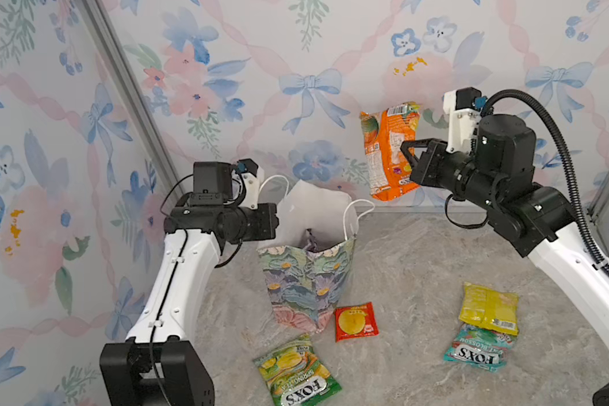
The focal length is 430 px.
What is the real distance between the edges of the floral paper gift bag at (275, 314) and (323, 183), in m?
0.306
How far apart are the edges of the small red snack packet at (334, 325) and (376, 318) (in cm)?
10.0
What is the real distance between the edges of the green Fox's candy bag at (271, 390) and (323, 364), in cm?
11.8
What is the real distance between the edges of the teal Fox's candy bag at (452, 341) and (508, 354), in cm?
11.7
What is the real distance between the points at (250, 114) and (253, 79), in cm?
9.3
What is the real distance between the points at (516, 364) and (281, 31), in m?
0.869
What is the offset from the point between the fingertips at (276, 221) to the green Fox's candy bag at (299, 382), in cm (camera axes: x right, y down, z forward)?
4.4, 33.0, 1.0
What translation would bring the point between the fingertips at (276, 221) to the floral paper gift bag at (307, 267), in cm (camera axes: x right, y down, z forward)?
6.8, 9.3, -4.5
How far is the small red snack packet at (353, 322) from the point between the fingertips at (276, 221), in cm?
29.6
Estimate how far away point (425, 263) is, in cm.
111.6
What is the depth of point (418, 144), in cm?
67.0
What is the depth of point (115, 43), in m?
0.885
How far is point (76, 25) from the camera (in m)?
0.814
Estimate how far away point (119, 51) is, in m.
0.897
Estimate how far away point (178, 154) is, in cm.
112.2
